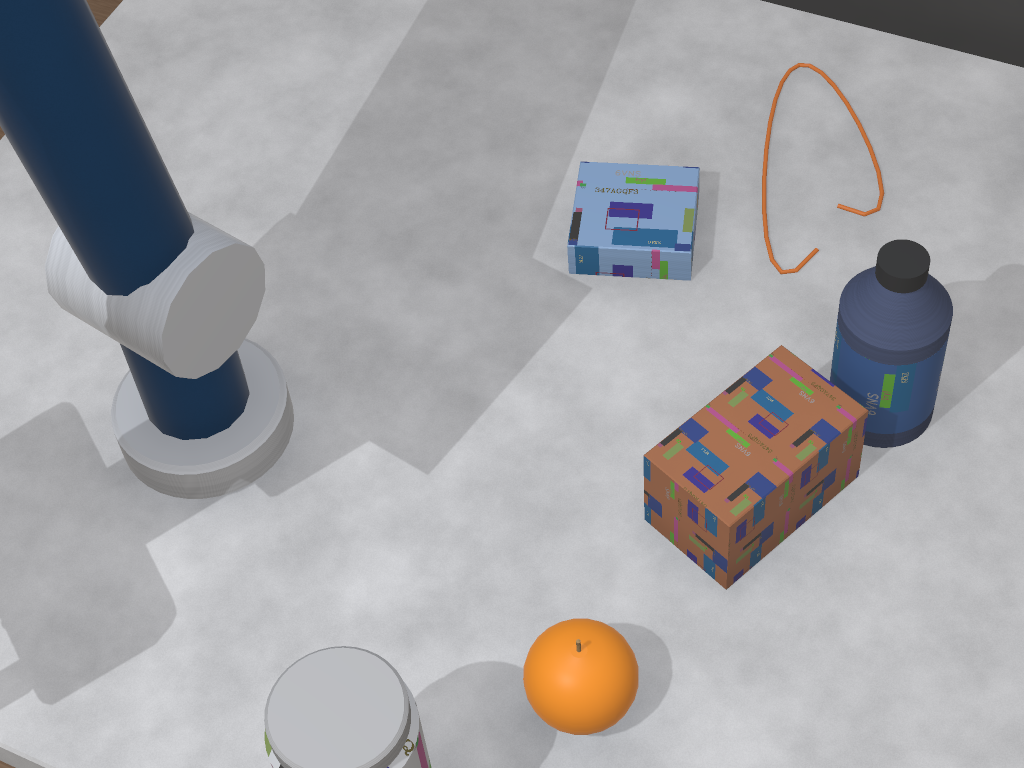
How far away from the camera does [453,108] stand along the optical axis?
1.33m

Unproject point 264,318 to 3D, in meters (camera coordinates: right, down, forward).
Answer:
(-0.169, -0.045, 1.217)

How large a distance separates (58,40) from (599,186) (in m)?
0.48

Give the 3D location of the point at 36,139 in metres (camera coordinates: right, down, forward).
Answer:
(-0.236, -0.121, 0.885)

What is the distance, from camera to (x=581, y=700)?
971mm

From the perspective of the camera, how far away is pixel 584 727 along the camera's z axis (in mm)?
982

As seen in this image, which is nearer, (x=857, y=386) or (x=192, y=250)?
(x=192, y=250)

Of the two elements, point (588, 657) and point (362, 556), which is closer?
point (588, 657)

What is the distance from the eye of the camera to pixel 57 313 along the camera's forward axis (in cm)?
123.2

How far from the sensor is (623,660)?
983 millimetres

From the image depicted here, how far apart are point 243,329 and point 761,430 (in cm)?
31.1

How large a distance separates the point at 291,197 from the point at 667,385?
0.32m

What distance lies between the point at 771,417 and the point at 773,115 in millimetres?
329

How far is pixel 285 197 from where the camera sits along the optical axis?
1284 millimetres

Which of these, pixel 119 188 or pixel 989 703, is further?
pixel 989 703

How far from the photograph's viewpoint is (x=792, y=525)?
107.6cm

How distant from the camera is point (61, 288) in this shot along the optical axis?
1029 mm
